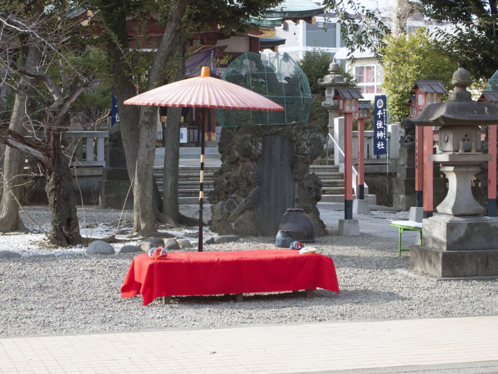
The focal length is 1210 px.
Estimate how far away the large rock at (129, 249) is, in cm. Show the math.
Endpoints: (119, 250), (140, 249)
True size: about 27.5 cm
Size in pixels = sqrt((140 - 119)^2 + (250 - 249)^2) = 21 px
Distance = focal length * true size / size in pixels = 1210 * 27.5 / 21 = 1584.5 cm
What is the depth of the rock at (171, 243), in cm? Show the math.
Endpoints: (164, 247), (179, 247)
True size: about 21.1 cm
Size in pixels = 179 - 164 = 15 px
Distance = focal length * true size / size in pixels = 1210 * 21.1 / 15 = 1702.1 cm
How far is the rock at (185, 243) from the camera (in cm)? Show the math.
Endpoints: (177, 243), (191, 243)
True size: about 19.4 cm
Size in pixels = 191 - 177 = 14 px
Distance = focal length * true size / size in pixels = 1210 * 19.4 / 14 = 1676.7 cm
